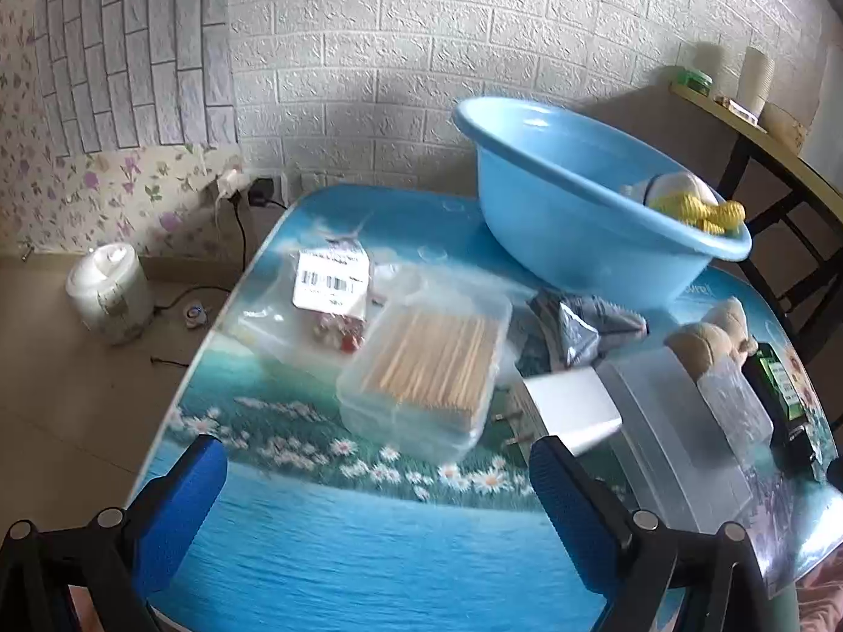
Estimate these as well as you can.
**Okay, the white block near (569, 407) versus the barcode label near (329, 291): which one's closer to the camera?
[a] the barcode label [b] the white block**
b

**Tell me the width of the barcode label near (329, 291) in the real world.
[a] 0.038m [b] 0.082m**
a

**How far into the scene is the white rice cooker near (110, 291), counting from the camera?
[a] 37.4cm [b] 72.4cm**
b

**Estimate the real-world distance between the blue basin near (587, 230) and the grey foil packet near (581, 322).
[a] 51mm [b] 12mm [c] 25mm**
a

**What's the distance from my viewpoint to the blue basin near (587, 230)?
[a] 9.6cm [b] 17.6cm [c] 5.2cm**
b

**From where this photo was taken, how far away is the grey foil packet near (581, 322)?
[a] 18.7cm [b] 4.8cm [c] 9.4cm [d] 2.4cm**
a

